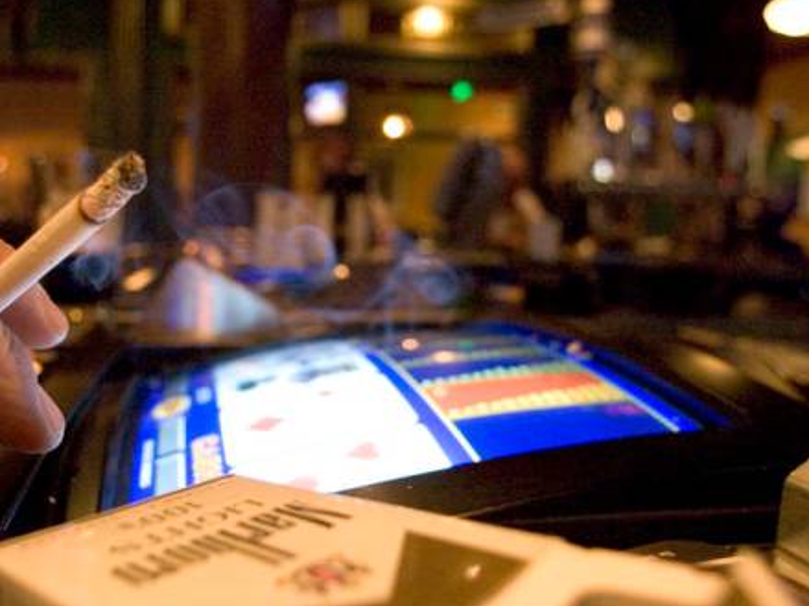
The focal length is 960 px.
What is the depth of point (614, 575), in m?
0.235
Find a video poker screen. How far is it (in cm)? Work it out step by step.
Pixel: (384, 407)
Edge pixels: (124, 430), (715, 413)
Span in the image = sqrt((715 - 124)**2 + (430 - 413)**2) = 591 px
Physical span ~ 32.3 cm
Depth = focal length * physical span / span in the image = 960 * 32.3 / 591 = 52.5 cm
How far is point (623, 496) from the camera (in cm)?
39.4
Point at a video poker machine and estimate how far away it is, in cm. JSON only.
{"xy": [454, 428], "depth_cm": 48.4}
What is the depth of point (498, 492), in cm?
37.6
